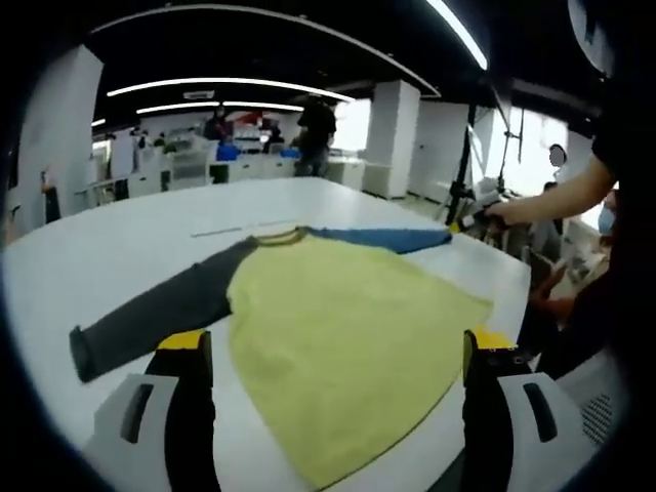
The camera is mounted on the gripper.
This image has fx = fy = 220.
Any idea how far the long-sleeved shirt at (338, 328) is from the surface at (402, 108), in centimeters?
473.5
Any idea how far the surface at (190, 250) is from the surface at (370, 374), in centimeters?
38.8
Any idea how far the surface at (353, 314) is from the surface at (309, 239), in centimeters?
23.2
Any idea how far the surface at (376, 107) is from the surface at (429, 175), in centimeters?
200.7
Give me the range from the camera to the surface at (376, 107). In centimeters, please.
408.3
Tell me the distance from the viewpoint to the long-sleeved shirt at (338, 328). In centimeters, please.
25.0
